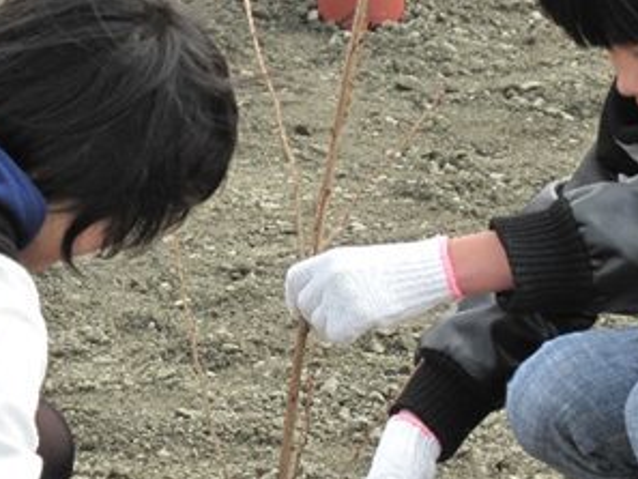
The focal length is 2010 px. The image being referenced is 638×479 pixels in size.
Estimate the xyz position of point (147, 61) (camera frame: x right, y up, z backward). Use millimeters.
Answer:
(-180, 187, -2114)

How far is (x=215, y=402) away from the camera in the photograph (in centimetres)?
362

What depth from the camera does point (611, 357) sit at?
2.90m

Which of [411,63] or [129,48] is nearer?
[129,48]

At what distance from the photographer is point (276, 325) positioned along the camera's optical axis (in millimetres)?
3879

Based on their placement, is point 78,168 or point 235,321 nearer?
point 78,168

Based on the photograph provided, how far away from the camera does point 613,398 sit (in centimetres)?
285

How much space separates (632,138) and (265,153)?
6.55ft

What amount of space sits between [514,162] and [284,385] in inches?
45.7

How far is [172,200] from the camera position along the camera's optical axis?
7.12 ft

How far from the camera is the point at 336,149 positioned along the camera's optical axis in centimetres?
231

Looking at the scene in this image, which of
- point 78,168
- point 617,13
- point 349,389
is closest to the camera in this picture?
point 78,168

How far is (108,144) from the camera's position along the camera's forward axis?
6.88 ft

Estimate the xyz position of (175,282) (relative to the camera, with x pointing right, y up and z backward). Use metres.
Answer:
(-0.29, -0.09, -4.05)

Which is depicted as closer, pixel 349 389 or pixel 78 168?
pixel 78 168

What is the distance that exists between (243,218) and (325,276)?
1.91 m

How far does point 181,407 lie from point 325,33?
1991 mm

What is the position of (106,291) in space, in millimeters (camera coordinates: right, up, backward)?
(-426, -103, -4014)

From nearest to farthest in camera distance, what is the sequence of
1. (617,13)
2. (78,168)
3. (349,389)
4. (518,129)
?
(78,168)
(617,13)
(349,389)
(518,129)

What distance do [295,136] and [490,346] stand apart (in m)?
1.90

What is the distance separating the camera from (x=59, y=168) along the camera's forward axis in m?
2.09

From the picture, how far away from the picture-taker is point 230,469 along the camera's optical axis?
340 cm

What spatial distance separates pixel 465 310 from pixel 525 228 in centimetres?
43
